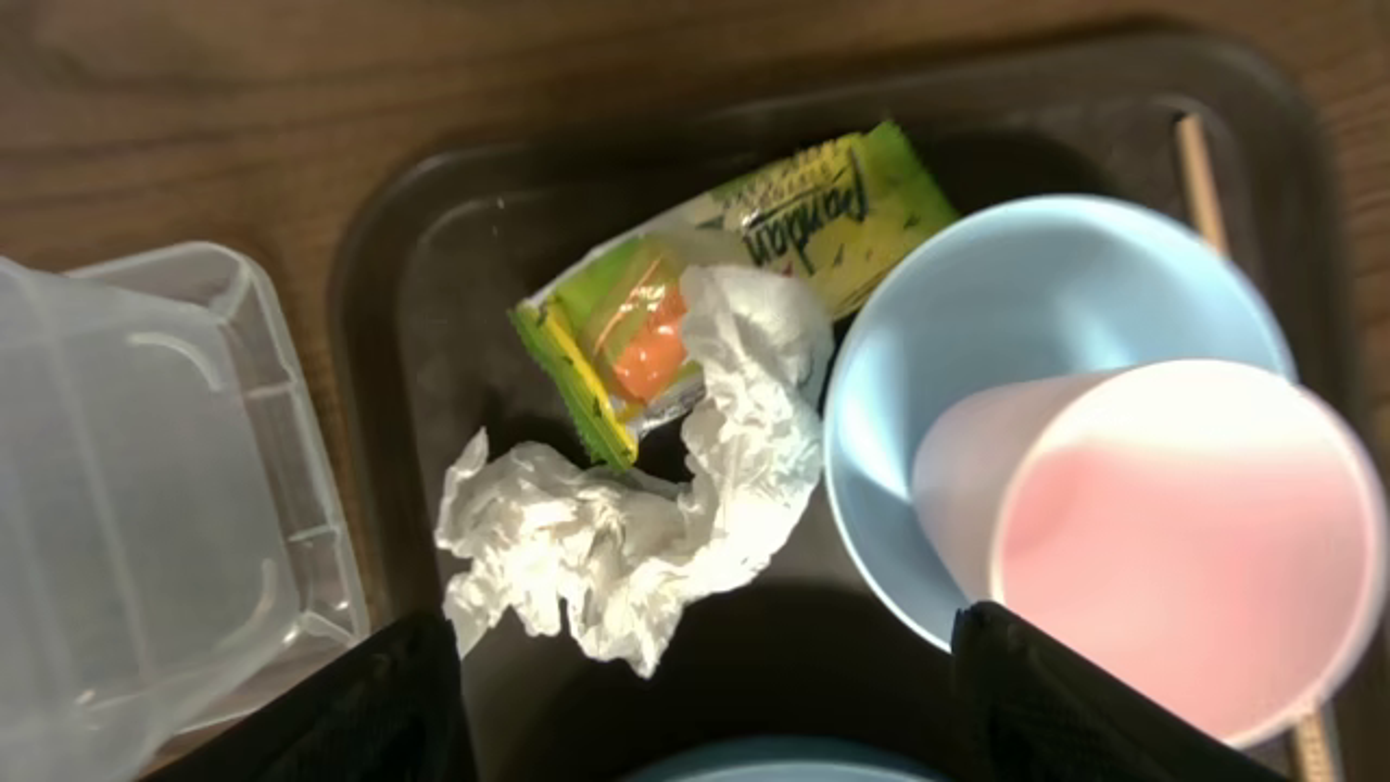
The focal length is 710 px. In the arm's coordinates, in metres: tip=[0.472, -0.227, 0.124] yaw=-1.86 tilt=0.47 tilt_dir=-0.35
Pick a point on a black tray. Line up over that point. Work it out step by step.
Black tray: pixel (1045, 120)
Where the gripper would land: (684, 528)
Offset right in the picture ≈ 0.112 m
Offset up in the picture ≈ 0.122 m
Picture right, in the arm's axes = (cos(yaw), sin(yaw)) = (cos(-1.86), sin(-1.86)) = (-0.285, -0.958)
Picture up, in the arm's axes = (-sin(yaw), cos(yaw)) = (0.958, -0.285)
Move = offset right * picture right + offset up * picture up = 0.112 * (-0.285, -0.958) + 0.122 * (0.958, -0.285) = (0.085, -0.142) m
Goal = tip + move = (0.472, -0.227) + (0.085, -0.142) = (0.557, -0.369) m
Length of the move = sqrt(0.085^2 + (-0.142)^2) = 0.165 m
Lined up to begin with (within 0.02 m)? 0.165 >= 0.02, so no
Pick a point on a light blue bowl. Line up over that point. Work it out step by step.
Light blue bowl: pixel (1065, 285)
Where the gripper would land: (684, 528)
Offset right in the picture ≈ 0.108 m
Offset up in the picture ≈ 0.068 m
Picture right, in the arm's axes = (cos(yaw), sin(yaw)) = (cos(-1.86), sin(-1.86)) = (-0.285, -0.958)
Picture up, in the arm's axes = (-sin(yaw), cos(yaw)) = (0.958, -0.285)
Move = offset right * picture right + offset up * picture up = 0.108 * (-0.285, -0.958) + 0.068 * (0.958, -0.285) = (0.034, -0.123) m
Goal = tip + move = (0.472, -0.227) + (0.034, -0.123) = (0.506, -0.350) m
Length of the move = sqrt(0.034^2 + (-0.123)^2) = 0.128 m
Lined up to begin with (within 0.02 m)? 0.128 >= 0.02, so no
